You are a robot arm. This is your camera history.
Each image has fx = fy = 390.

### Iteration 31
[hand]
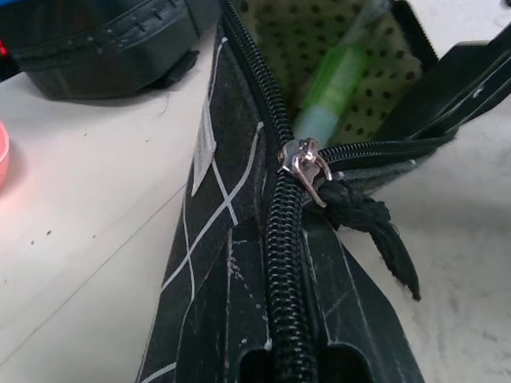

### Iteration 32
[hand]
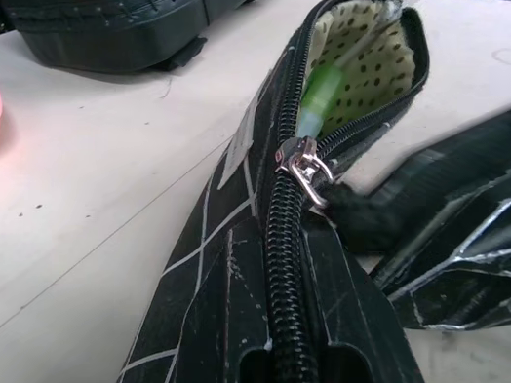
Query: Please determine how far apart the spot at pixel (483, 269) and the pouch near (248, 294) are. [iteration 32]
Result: 1.9in.
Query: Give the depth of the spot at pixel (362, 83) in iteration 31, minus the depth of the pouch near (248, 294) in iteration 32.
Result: 4.0in.

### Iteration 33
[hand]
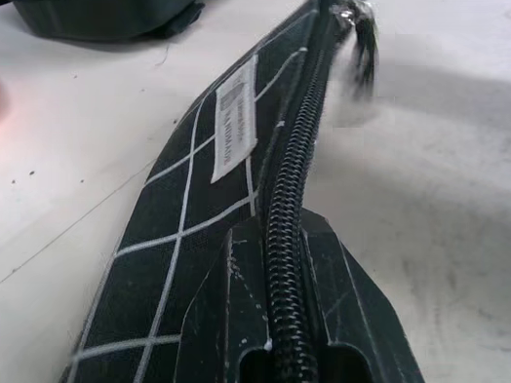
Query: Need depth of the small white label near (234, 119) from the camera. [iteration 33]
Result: 5.6in.
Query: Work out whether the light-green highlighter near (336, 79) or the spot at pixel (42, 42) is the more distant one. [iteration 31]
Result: The spot at pixel (42, 42).

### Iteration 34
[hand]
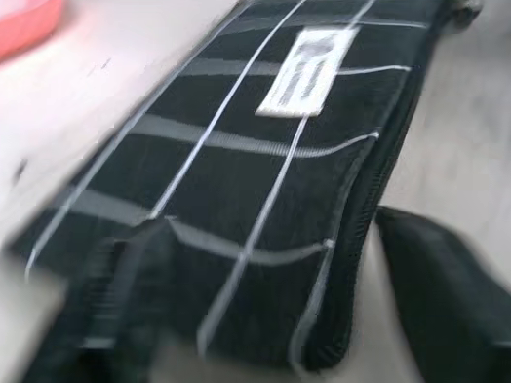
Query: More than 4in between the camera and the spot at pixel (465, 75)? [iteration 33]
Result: Yep.
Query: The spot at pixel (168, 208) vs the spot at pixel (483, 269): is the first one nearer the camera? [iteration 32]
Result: Nope.
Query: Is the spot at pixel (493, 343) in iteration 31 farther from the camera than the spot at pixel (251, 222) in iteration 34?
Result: Yep.
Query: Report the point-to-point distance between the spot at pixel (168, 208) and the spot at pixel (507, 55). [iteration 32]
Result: 13.8in.
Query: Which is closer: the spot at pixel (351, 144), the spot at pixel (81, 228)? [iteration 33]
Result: The spot at pixel (81, 228).
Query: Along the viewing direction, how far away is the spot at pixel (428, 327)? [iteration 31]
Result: 6.0in.
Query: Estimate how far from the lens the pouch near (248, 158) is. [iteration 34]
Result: 5.0in.
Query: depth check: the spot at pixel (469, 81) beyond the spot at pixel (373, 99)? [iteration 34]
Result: Yep.
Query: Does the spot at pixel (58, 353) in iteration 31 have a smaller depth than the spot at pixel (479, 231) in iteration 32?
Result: Nope.
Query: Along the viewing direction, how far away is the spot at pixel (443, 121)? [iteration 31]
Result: 4.4in.
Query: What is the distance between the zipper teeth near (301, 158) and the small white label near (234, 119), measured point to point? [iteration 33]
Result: 2.5in.
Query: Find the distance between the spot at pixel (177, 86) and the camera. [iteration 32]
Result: 14.2in.
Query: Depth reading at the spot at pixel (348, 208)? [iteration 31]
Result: 3.3in.
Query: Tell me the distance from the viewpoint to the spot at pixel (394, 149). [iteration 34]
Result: 5.0in.
